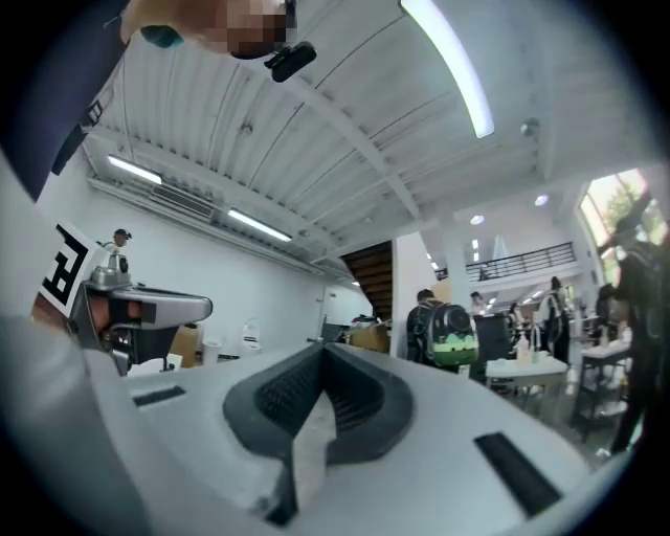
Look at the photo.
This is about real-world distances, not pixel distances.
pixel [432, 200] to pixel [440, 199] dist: 0.3 ft
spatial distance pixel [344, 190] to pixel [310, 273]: 9.5 ft
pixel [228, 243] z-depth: 10.3 ft
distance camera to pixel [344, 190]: 6.6 ft
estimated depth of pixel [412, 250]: 10.0 ft
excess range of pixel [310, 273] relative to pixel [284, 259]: 3.1 ft
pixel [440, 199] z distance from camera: 6.1 ft
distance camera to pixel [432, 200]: 6.3 ft
